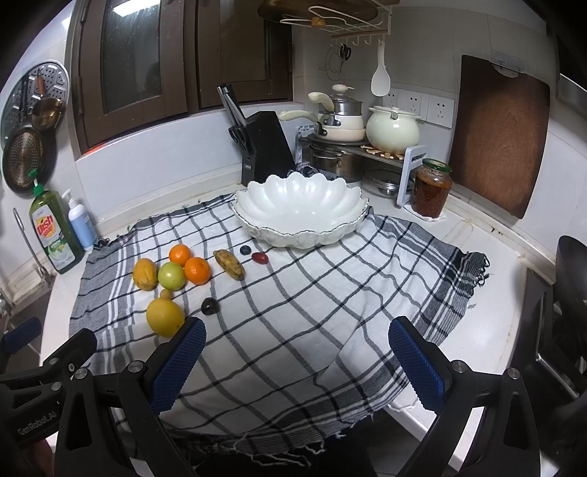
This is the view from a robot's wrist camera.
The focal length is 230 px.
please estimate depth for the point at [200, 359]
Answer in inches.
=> It's about 10.0 inches away.
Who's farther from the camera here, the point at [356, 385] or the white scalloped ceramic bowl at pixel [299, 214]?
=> The white scalloped ceramic bowl at pixel [299, 214] is further.
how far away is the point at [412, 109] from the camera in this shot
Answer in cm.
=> Depth: 53.4 centimetres.
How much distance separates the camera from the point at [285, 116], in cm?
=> Its depth is about 52.1 centimetres.
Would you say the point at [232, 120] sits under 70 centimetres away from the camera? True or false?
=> true
